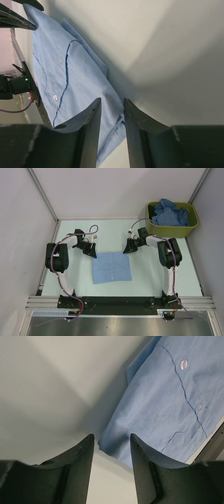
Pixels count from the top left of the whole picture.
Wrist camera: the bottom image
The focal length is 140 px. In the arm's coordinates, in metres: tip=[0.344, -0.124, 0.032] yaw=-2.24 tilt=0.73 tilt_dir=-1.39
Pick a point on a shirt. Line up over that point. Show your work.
Shirt: at (164, 399)
Spot straight below the gripper: (110, 436)
Error right in the picture ≈ 0.079 m
Error up in the picture ≈ 0.031 m
Picture right, in the arm's axes = (cos(yaw), sin(yaw)) = (cos(-2.24), sin(-2.24)) = (-0.620, -0.784)
Picture up, in the arm's axes = (-sin(yaw), cos(yaw)) = (0.784, -0.620)
Move = error right × picture right + error up × picture up = 0.079 × (-0.620, -0.784) + 0.031 × (0.784, -0.620) = (-0.025, -0.081) m
Goal = tip + move = (0.344, -0.124) + (-0.025, -0.081) = (0.319, -0.205) m
Length of the move = √((-0.025)² + (-0.081)²) = 0.085 m
Lined up before the move (within 0.02 m)? 0.085 ≥ 0.02, so no
